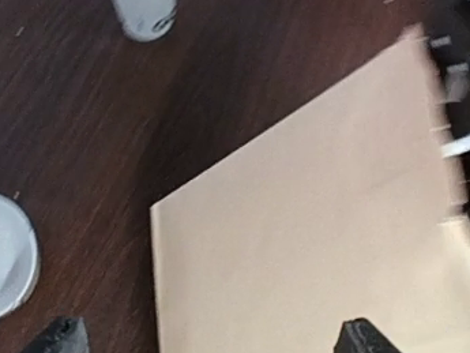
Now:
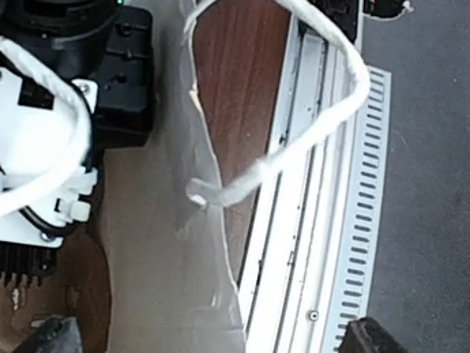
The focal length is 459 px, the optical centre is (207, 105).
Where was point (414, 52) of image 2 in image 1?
out of view
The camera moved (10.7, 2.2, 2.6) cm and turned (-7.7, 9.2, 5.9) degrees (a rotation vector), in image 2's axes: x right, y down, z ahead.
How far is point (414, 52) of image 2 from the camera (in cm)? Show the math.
Match in image 1: out of view, so can't triangulate
Depth by eye ≈ 52.1 cm
